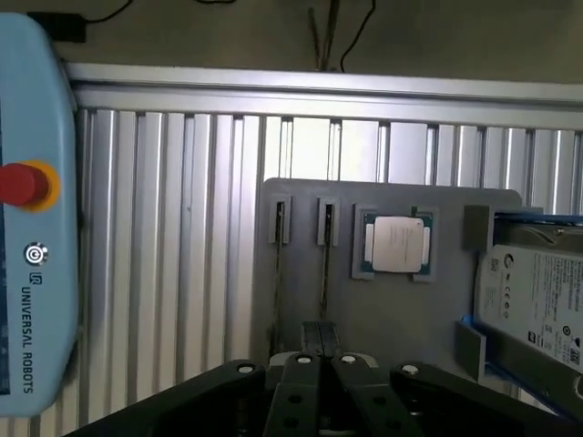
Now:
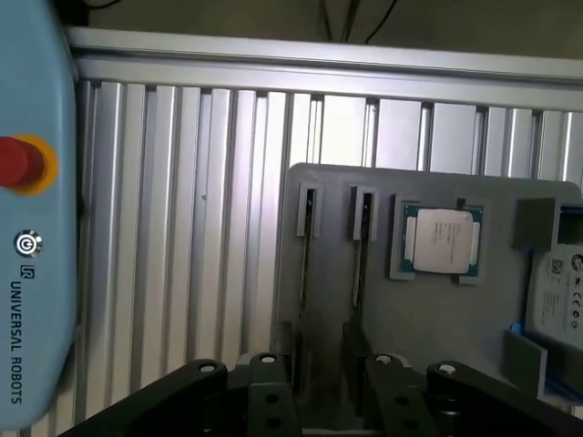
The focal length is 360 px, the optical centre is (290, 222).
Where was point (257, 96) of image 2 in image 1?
[234, 119]
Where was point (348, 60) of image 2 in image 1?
[313, 86]
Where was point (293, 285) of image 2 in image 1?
[269, 285]
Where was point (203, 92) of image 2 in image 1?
[187, 116]
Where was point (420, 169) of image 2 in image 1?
[379, 181]
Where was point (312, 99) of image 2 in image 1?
[283, 121]
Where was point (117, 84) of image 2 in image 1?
[111, 111]
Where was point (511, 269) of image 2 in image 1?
[461, 267]
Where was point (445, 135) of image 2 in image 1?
[401, 150]
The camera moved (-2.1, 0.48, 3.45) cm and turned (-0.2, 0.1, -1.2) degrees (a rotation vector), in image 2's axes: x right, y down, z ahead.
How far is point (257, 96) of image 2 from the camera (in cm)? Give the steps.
Match in image 1: (234, 119)
Lens distortion: small
Corrected for the turn = (234, 119) rotated by (0.2, -0.1, 1.2) degrees = (235, 116)
Disparity in x = 235 − 257 = -22 px
Pixels from centre = 235 − 290 = -55 px
Depth = (focal length × move right − pixels from centre × move ahead) ÷ disparity = (360 × (-2.1) − (-55) × 3.45) ÷ (-22) = (-756 − (-189.75)) ÷ (-22) = -566.25 ÷ (-22) = 25.7 cm
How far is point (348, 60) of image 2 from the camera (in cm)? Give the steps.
Match in image 1: (313, 86)
Lens distortion: small
Corrected for the turn = (313, 86) rotated by (0.2, -0.1, 1.2) degrees = (315, 85)
Disparity in x = 315 − 348 = -33 px
Pixels from centre = 315 − 290 = 25 px
Depth = (focal length × move right − pixels from centre × move ahead) ÷ disparity = (360 × (-2.1) − 25 × 3.45) ÷ (-33) = (-756 − 86.25) ÷ (-33) = -842.25 ÷ (-33) = 25.5 cm
